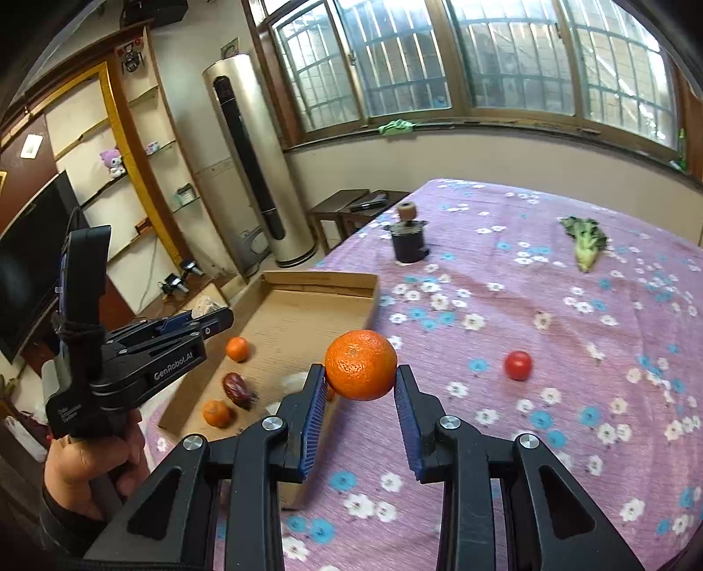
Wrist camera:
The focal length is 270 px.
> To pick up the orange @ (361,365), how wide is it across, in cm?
My estimate is 3.1 centimetres.
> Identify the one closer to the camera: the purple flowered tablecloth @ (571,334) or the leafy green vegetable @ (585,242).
Going with the purple flowered tablecloth.
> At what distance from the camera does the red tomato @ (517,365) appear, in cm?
About 23.2 centimetres.
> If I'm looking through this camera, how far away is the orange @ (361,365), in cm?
10.9 centimetres from the camera.
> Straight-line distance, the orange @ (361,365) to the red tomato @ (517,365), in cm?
It's about 20.3 centimetres.
